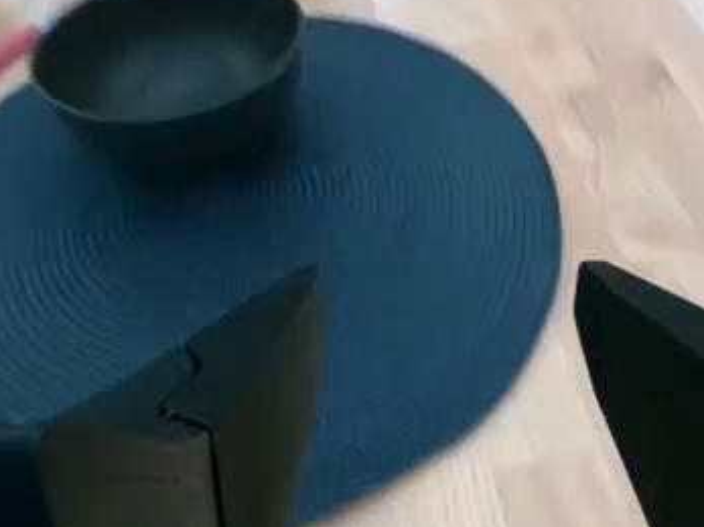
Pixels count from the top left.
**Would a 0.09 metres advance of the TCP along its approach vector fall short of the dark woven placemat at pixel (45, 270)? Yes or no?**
Yes

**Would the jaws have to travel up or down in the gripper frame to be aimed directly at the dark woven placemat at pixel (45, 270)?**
In the gripper's frame, the vertical direction toward the dark woven placemat at pixel (45, 270) is down.

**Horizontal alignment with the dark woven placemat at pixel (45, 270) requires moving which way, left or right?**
Horizontally, the dark woven placemat at pixel (45, 270) is offset from the gripper to the left.

